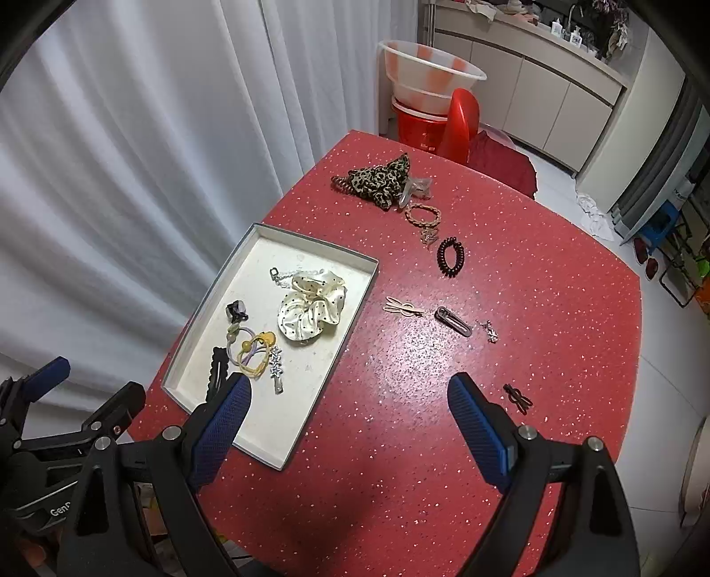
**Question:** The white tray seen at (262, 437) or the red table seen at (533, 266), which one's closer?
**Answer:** The white tray.

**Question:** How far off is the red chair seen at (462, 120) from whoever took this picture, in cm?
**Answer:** 62.7 cm.

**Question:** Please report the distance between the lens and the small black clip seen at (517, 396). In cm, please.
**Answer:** 29.6 cm.

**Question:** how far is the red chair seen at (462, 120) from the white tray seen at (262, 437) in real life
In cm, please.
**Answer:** 90.2 cm.

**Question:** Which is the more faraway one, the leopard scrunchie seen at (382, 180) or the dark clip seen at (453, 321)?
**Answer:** The leopard scrunchie.

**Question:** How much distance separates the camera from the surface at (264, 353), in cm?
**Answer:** 34.7 cm.

